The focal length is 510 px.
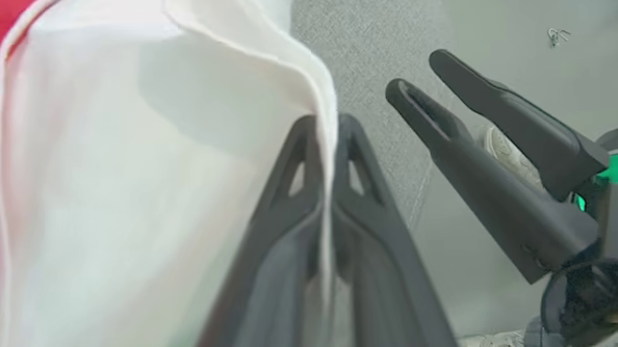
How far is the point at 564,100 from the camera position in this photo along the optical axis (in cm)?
138.4

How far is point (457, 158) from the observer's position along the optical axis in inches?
6.92

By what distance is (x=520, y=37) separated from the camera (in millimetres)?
1421

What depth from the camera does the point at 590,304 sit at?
0.158 m

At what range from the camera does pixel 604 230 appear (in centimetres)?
16.1

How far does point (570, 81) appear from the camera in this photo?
1462 mm

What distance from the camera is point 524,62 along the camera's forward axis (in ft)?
4.470
